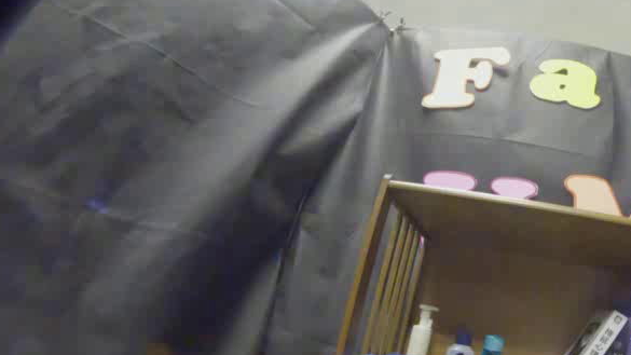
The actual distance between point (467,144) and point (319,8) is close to 72 cm.
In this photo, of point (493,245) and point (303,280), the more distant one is point (303,280).
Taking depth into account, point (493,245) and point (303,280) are 49 cm apart.
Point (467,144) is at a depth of 98 cm.
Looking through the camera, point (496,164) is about 90 cm away.
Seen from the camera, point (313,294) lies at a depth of 88 cm.
